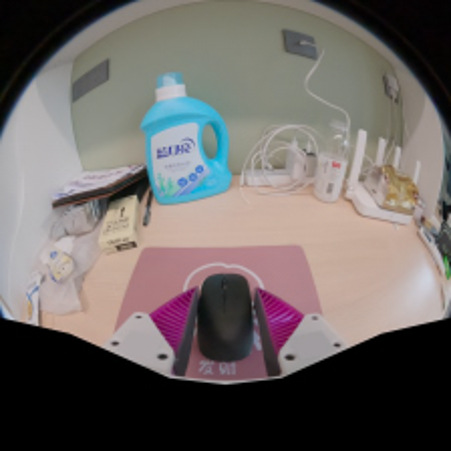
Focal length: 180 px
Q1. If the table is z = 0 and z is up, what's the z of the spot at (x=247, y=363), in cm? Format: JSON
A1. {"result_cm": 0.0}

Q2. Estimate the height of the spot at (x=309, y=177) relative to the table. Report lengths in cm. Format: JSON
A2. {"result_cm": 3.5}

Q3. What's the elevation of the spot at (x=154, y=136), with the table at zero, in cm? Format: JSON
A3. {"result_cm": 15.4}

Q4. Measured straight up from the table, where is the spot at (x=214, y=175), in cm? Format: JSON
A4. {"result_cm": 4.9}

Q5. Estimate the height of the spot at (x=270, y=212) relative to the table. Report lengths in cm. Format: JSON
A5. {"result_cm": 0.0}

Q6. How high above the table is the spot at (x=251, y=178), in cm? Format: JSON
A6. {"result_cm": 2.2}

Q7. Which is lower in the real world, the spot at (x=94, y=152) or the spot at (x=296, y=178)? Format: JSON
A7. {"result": "spot at (x=296, y=178)"}

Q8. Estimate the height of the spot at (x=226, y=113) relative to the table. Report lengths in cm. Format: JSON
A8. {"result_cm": 17.1}

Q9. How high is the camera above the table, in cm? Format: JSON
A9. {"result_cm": 20.1}

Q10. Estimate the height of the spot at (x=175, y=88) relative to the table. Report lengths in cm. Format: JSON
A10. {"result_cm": 24.1}

